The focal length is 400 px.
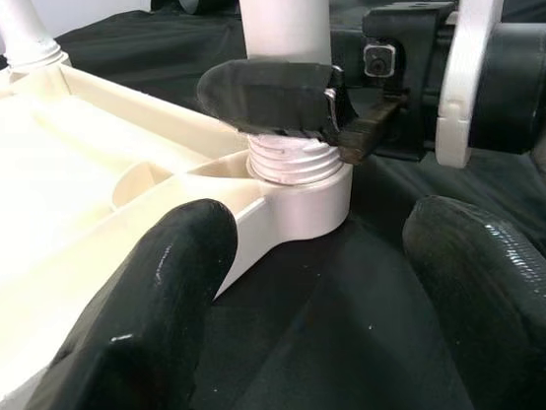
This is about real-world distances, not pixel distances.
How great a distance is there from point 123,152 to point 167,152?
0.112 ft

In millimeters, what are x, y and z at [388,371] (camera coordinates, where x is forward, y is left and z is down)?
(161, -47, 67)

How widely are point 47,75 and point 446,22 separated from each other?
0.371 meters

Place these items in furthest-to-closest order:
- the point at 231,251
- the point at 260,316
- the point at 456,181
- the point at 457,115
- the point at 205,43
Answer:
the point at 205,43 > the point at 456,181 > the point at 260,316 > the point at 457,115 > the point at 231,251

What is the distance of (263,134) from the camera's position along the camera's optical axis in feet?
0.568

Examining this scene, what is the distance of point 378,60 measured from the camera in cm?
14.9

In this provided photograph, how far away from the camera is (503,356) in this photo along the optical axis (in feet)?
0.205

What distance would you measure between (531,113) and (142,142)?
0.253 meters

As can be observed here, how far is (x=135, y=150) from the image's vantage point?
294 millimetres

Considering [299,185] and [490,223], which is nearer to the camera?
[490,223]

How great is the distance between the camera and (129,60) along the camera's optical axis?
406 millimetres

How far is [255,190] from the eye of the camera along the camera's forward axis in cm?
19.9

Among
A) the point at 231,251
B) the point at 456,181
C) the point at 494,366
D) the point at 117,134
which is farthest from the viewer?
the point at 117,134

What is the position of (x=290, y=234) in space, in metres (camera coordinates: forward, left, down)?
(0.214, -0.009, 0.016)

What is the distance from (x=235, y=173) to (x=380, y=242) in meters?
0.087

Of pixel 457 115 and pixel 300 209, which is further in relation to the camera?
pixel 300 209

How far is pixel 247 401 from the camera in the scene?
6.08 inches

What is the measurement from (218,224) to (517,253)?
61 millimetres

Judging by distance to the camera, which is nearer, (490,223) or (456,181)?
(490,223)

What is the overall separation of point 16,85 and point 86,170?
12.6cm

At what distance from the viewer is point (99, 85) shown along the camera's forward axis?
0.332 m

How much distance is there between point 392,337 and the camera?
0.169 meters

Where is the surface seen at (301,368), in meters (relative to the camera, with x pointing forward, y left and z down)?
(0.164, -0.011, 0.067)
